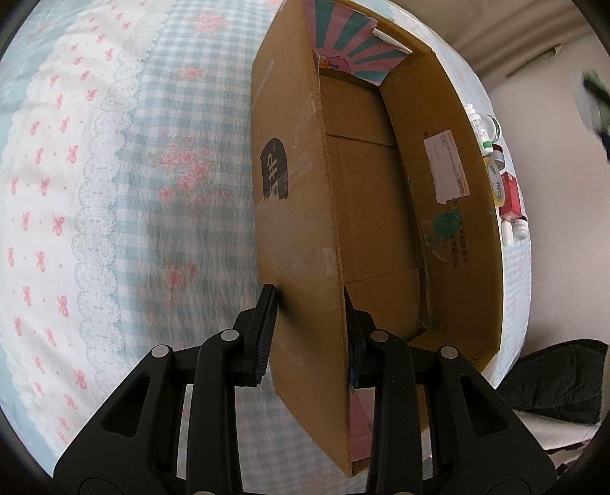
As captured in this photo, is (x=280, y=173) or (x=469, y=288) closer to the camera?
(x=280, y=173)

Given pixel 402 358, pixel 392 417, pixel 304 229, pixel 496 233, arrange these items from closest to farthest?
pixel 392 417 < pixel 402 358 < pixel 304 229 < pixel 496 233

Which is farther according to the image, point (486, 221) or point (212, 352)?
point (486, 221)

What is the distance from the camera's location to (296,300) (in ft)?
0.334

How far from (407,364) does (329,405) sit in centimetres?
4.4

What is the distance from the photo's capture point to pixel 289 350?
0.377 ft

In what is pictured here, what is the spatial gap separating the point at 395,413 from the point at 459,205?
17.0 centimetres

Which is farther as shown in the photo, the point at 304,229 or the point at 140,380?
the point at 304,229

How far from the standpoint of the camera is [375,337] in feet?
0.252

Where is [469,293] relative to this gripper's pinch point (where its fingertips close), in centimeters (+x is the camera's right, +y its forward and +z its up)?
(13.7, 2.7, -0.9)

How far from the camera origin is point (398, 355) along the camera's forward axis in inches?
2.60

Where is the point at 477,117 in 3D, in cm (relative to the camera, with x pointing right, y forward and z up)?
(32.0, 30.3, 22.9)

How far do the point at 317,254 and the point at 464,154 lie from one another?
0.158 m

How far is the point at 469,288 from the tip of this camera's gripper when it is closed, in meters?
0.140

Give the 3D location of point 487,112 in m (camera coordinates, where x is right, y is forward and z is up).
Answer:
(0.423, 0.361, 0.299)

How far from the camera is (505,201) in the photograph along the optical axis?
30.1 cm

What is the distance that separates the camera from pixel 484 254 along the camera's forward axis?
144 millimetres

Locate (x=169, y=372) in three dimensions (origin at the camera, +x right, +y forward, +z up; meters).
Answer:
(-0.046, 0.060, -0.045)

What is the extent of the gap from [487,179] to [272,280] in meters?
0.171

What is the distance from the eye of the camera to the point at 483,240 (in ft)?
0.470

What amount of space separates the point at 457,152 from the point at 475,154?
0.70 inches

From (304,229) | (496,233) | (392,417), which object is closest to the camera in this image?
(392,417)

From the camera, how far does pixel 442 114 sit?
0.153 meters

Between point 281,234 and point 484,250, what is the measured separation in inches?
6.07

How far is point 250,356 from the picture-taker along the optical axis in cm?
7.2

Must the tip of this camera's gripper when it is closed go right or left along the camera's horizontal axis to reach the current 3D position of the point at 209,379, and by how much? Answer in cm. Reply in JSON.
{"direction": "left", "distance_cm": 2.8}
